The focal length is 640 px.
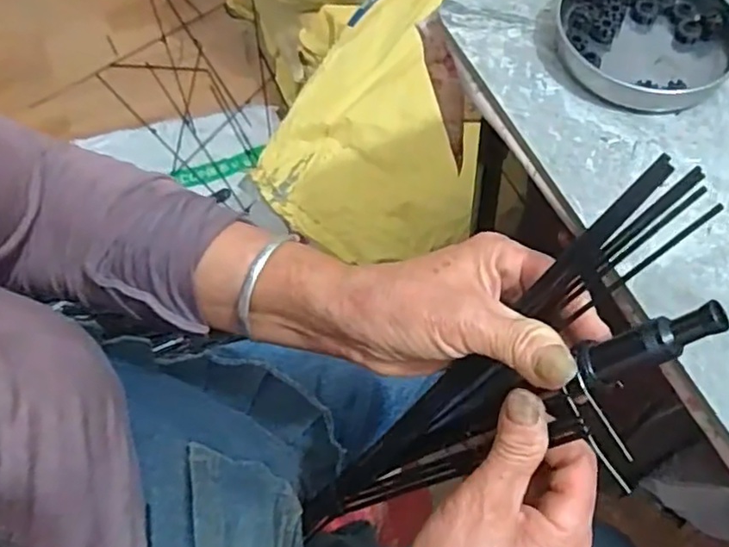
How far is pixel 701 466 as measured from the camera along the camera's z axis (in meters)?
0.986

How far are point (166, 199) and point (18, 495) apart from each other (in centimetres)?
16.3

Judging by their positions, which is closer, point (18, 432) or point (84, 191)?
point (18, 432)

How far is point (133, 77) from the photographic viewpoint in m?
1.774

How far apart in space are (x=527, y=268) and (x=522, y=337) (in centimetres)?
3.8

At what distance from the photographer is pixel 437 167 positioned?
39.39 inches

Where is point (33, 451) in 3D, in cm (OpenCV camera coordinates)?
(-12.8, 7.2, 27.7)

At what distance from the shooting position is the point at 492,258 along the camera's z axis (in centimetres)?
29.9

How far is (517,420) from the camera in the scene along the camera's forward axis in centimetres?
27.5

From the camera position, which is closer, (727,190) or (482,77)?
(727,190)

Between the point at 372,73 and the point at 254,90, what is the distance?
66.8 centimetres

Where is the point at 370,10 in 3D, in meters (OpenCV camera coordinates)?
(0.019, -0.442, 1.111)

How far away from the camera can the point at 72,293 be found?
385mm

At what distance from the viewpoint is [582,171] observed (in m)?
0.429

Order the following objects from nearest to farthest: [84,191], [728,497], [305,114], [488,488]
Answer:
[488,488] < [84,191] < [728,497] < [305,114]

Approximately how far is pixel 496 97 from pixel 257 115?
124.6 cm

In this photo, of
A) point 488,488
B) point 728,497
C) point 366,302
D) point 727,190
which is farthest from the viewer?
point 728,497

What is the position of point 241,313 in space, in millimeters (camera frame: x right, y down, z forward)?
(-61, 22, 347)

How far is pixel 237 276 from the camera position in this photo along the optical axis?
0.341 metres

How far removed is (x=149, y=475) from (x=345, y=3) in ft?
3.406

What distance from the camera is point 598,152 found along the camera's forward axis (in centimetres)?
43.4

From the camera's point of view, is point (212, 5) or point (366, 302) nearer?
point (366, 302)

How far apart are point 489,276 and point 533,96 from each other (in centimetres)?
22.6
